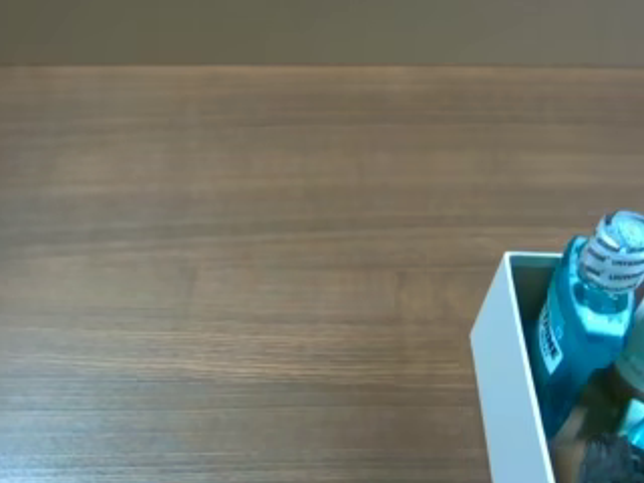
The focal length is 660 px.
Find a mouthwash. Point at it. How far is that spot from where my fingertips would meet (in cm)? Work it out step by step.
Where the fingertips would meet: pixel (260, 465), depth ≈ 9.5 cm
Mouthwash: pixel (576, 339), depth ≈ 35.3 cm
Forward = object depth − fingertip depth = 35.3 − 9.5 = 25.8 cm
Right of the fingertips ≈ 16.9 cm
Down from the fingertips ≈ 2.3 cm
Straight-line distance = √(forward² + right² + down²) = √(25.8² + 16.9² + 2.3²) = 30.9 cm
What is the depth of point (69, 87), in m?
0.692
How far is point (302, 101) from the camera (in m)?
0.669
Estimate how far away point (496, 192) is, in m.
0.581
